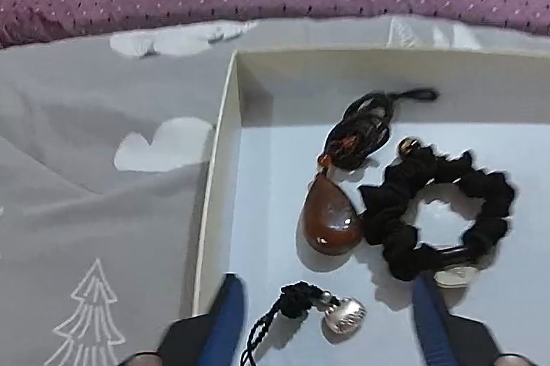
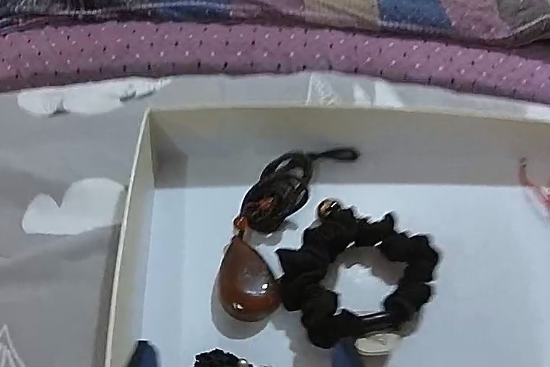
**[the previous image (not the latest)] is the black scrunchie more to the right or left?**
Right.

